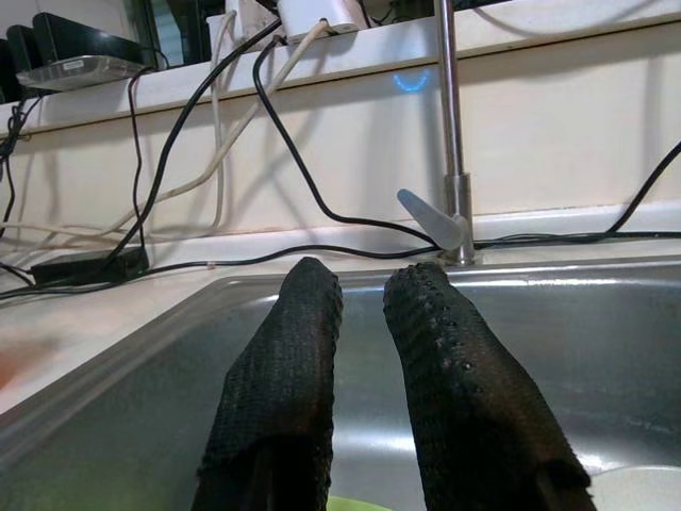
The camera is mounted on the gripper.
Input: From where the camera stands, is the tap located at <452, 203> or the spot at pixel <54, 306> closer?
Output: the tap located at <452, 203>
Input: Of the spot at pixel <355, 129> and the spot at pixel <648, 393>, is the latter farther from the camera?
Output: nope
Input: How far away from the viewer does the spot at pixel <653, 268> sit? In centimetres, please.
Output: 34.5cm
Input: Order the spot at pixel <446, 18> and the spot at pixel <273, 99> by distance to the camera: which is closest?
Output: the spot at pixel <446, 18>
